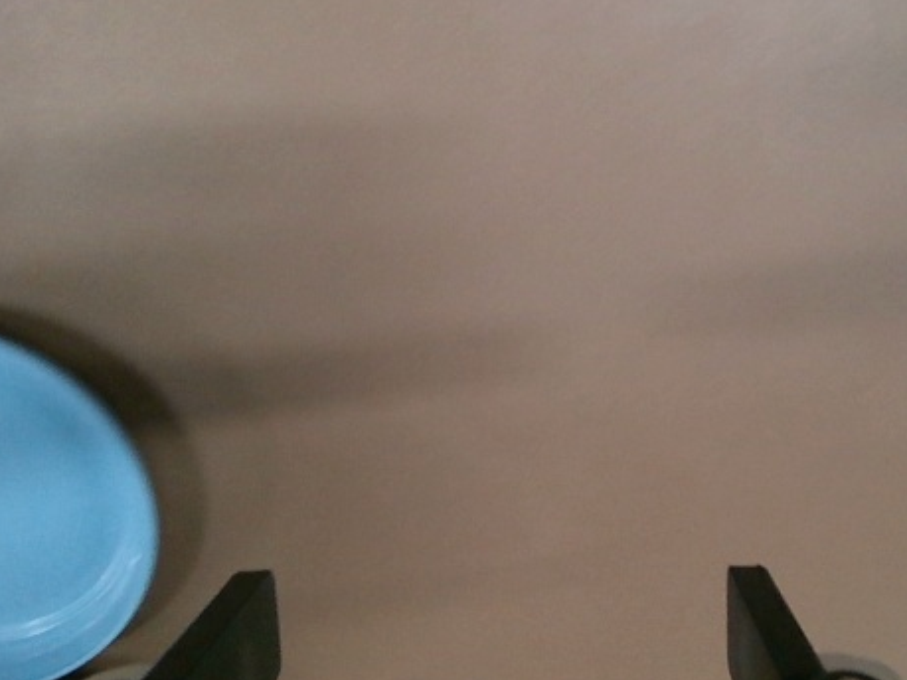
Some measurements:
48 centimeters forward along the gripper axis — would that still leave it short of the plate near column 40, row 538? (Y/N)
N.
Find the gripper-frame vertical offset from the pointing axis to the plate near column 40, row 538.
Down: 8.1 centimeters.
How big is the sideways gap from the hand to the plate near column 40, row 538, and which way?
Left: 24.1 centimeters.
